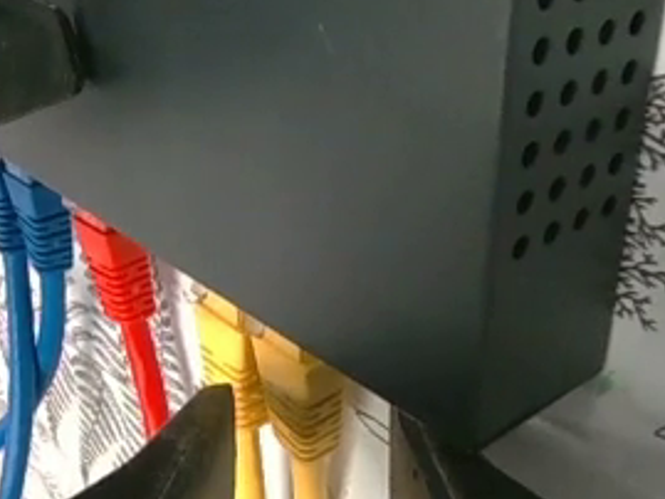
> Check which of pixel (48, 166) and the switch @ (344, 3) is farther from the camera.
pixel (48, 166)
> How much greater is the camera distance to pixel (110, 285) than to pixel (493, 109)? Measure in cm.
10.1 cm
> Pixel (110, 285) is how far from pixel (505, 223)? Measure in cm.
11.3 cm
> Distance of the switch @ (344, 3) relative to pixel (233, 384)? Measure in cm.
7.8 cm
> Depth reading at pixel (621, 497)? Measure in cm.
12.4 cm
> Camera-wise, pixel (505, 223) or pixel (233, 384), which is closer?
pixel (505, 223)
> I want to know how far pixel (55, 223) is from the camera. Measure in cm.
20.6 cm
